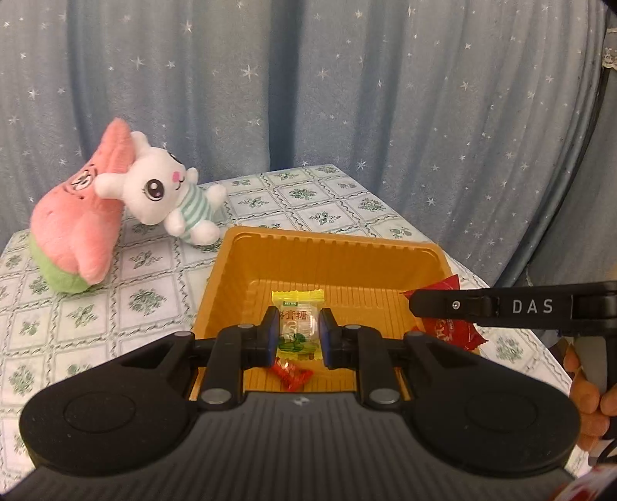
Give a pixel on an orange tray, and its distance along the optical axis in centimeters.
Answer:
[328, 246], 34.4 centimeters

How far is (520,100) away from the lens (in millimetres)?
693

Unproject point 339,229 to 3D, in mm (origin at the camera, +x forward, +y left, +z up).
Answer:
(471, -64, 24)

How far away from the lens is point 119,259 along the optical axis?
0.381m

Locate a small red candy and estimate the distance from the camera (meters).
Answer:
[291, 376], 0.259 meters

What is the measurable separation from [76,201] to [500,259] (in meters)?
1.427

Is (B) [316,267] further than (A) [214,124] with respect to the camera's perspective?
No

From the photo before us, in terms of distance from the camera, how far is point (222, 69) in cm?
47.1

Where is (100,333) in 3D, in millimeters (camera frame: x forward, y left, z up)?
(279, 248, -109)

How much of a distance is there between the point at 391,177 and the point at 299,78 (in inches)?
15.38

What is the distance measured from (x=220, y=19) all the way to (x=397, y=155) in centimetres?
57.3

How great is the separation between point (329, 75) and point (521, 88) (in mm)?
725

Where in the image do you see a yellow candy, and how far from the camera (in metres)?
(297, 320), 0.146 metres

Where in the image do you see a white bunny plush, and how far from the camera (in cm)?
[166, 196], 34.8 cm

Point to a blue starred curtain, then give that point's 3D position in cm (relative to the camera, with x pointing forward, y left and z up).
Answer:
(308, 96), at (60.7, -1.7, 34.4)

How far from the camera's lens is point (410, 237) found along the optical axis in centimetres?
46.1

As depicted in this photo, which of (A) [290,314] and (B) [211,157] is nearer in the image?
(A) [290,314]

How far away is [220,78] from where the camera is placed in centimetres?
48.4

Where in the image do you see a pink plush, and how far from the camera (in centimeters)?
(77,231), 26.9 centimeters

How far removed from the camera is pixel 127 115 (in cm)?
51.3

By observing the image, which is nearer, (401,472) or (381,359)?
(401,472)

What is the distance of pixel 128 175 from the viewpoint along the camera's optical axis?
32.2 cm

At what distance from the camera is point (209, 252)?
410 mm
